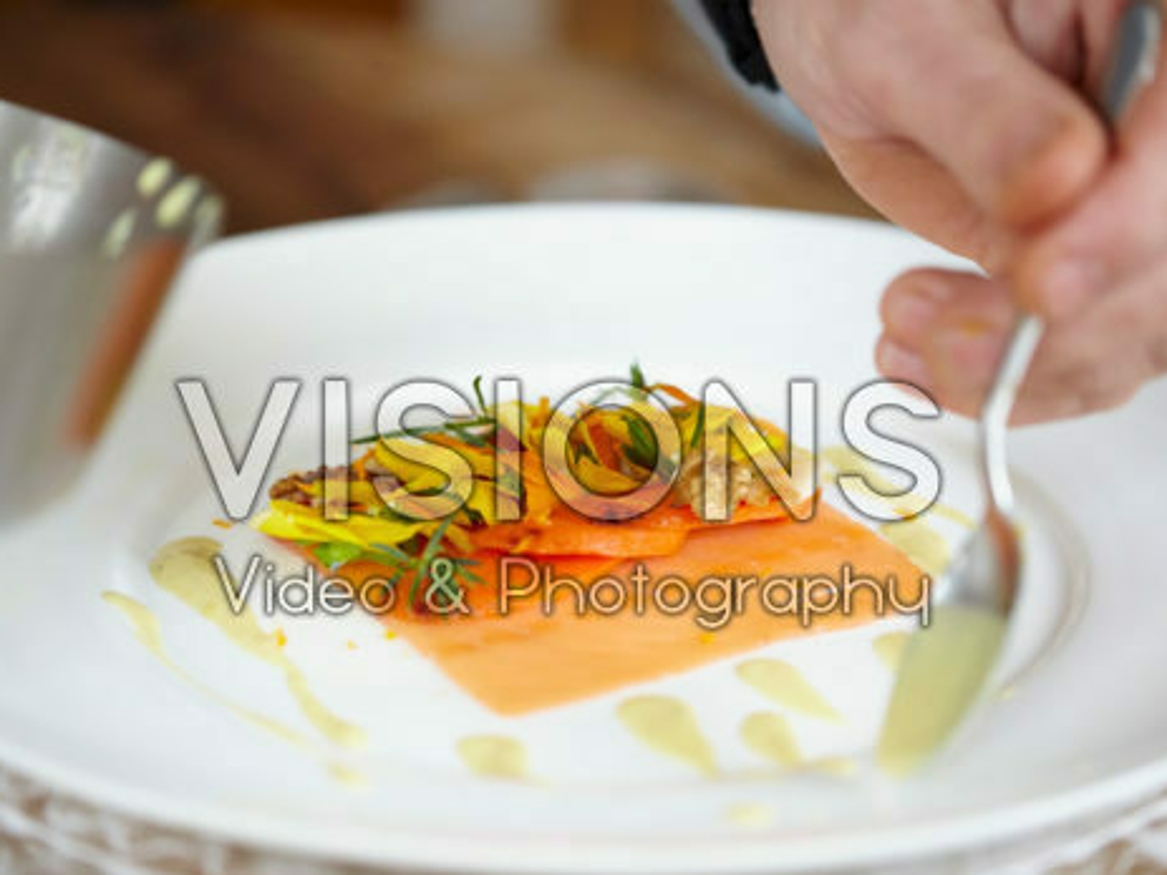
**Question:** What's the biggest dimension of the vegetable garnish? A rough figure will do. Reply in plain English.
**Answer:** Somewhere around 106 millimetres.

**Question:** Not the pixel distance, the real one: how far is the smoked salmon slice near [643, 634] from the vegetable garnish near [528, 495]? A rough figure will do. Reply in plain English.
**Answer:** It comes to 49 millimetres.

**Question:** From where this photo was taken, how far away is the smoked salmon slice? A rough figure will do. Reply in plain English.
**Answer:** Estimated at 397 millimetres.

